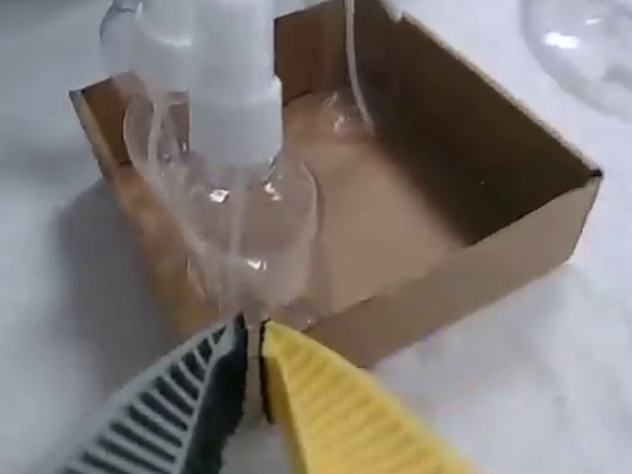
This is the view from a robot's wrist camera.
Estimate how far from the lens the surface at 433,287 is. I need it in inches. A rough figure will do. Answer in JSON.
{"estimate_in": 9}
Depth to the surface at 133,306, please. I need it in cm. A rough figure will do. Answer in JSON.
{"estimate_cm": 27}
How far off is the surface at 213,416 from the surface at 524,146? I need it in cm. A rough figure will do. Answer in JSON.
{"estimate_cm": 19}
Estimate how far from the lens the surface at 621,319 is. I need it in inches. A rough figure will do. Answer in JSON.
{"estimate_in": 9}
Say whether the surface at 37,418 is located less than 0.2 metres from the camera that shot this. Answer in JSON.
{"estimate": false}
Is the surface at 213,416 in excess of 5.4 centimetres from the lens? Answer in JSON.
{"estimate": true}
